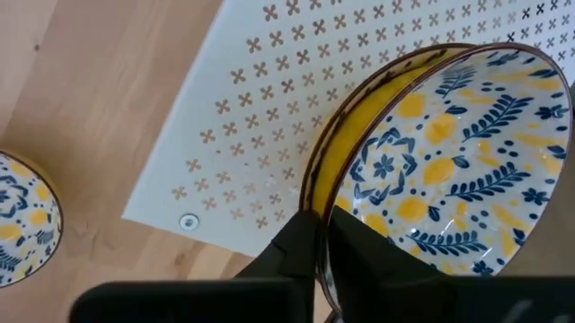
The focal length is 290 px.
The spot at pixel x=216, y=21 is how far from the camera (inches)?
4.9 in
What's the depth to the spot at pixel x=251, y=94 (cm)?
14.0 cm
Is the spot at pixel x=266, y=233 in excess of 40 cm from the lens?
no
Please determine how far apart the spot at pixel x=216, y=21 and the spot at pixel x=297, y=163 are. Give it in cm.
8.0 cm
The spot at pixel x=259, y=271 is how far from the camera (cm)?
6.1 cm
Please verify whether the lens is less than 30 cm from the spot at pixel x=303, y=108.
yes
